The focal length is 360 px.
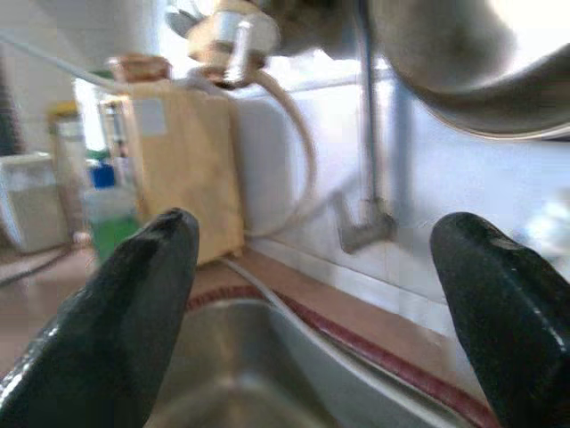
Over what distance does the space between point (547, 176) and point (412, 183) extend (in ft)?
0.397

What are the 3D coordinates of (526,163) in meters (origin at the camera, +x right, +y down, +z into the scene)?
(0.201, -0.039, 0.298)

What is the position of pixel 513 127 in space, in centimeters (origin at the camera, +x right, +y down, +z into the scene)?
(17.1, -6.3, 26.8)

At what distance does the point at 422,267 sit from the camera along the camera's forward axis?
0.397 m

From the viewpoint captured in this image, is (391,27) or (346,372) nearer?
(391,27)

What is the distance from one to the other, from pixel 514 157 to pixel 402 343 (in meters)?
0.216

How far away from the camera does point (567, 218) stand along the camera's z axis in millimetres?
218

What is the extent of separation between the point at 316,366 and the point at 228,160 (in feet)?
1.105

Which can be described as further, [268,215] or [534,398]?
[268,215]

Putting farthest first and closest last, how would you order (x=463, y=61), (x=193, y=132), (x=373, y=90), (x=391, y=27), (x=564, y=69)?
(x=193, y=132) > (x=373, y=90) > (x=391, y=27) > (x=463, y=61) > (x=564, y=69)

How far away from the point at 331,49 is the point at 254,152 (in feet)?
0.738

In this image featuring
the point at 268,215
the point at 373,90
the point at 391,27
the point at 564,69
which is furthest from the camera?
the point at 268,215

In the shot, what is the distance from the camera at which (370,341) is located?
0.394 meters

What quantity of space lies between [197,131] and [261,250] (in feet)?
0.758

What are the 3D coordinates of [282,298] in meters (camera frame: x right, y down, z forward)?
(-0.004, 0.121, 0.498)

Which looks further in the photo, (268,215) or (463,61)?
(268,215)

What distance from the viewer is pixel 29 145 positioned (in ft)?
3.082

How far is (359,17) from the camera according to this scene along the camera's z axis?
34.4 centimetres

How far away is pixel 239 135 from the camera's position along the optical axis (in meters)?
0.620

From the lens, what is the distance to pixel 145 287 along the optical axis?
0.067m

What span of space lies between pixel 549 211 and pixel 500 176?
96mm

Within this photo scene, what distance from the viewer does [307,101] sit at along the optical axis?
0.477 metres

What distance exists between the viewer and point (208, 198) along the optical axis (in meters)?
0.574
